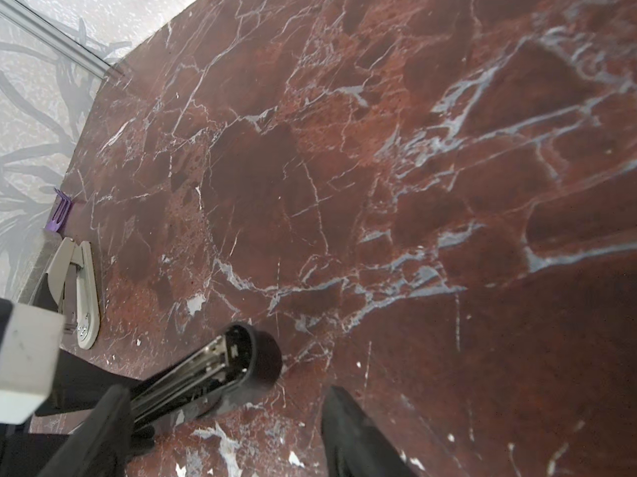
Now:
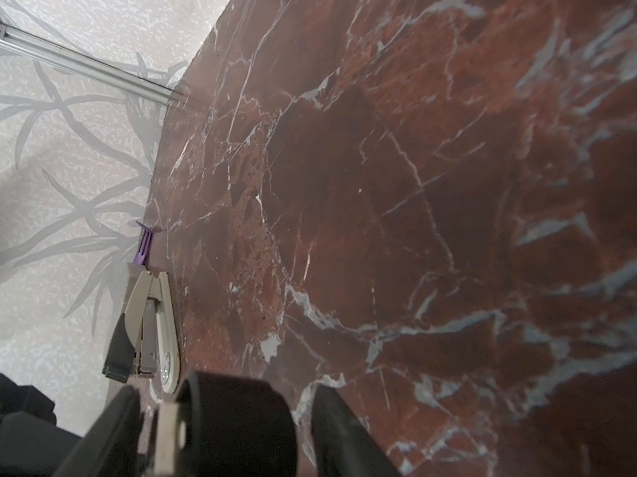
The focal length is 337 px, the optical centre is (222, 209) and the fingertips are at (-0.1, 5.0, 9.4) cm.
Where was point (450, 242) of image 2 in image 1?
[328, 238]
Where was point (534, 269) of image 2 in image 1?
[365, 256]
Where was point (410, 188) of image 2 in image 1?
[311, 201]
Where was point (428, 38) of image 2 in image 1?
[336, 108]
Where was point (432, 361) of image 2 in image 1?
[307, 306]
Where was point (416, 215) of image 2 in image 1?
[312, 219]
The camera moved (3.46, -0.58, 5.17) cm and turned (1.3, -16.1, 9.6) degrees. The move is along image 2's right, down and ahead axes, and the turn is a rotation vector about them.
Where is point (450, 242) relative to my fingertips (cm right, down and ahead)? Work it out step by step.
Match in image 1: (328, 238)
Lens distortion: small
Without the rotation = (328, 238) rotated by (-1.3, 16.1, -9.6) degrees = (450, 221)
Disparity in y = 221 − 242 = -21 px
Pixels from centre = 221 − 209 = 12 px
Depth = (focal length × move down − pixels from centre × move ahead) ÷ disparity = (337 × (-0.58) − 12 × 5.17) ÷ (-21) = (-195.46 − 62.04) ÷ (-21) = -257.5 ÷ (-21) = 12.3 cm
Right of the camera = (x − centre x) × depth ÷ focal length = (450 − 222) × 12.3 ÷ 337 = 8.3 cm
Down from the camera = (y − centre y) × depth ÷ focal length = (242 − 209) × 12.3 ÷ 337 = 1.2 cm
From the fingertips = (right, down, depth) − fingertips = (8.3, 1.2, 12.3) − (-0.1, 5.0, 9.4) = (8.4, -3.8, 2.9) cm
Between the fingers? no
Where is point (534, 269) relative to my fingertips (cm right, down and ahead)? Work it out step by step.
Match in image 1: (365, 256)
Lens distortion: small
Without the rotation = (365, 256) rotated by (-1.3, 16.1, -9.6) degrees = (504, 235)
Disparity in y = 235 − 269 = -34 px
Pixels from centre = 235 − 209 = 26 px
Depth = (focal length × move down − pixels from centre × move ahead) ÷ disparity = (337 × (-0.58) − 26 × 5.17) ÷ (-34) = (-195.46 − 134.42) ÷ (-34) = -329.88 ÷ (-34) = 9.7 cm
Right of the camera = (x − centre x) × depth ÷ focal length = (534 − 222) × 9.7 ÷ 337 = 9.0 cm
Down from the camera = (y − centre y) × depth ÷ focal length = (269 − 209) × 9.7 ÷ 337 = 1.7 cm
From the fingertips = (right, down, depth) − fingertips = (9.0, 1.7, 9.7) − (-0.1, 5.0, 9.4) = (9.1, -3.3, 0.3) cm
Between the fingers? no
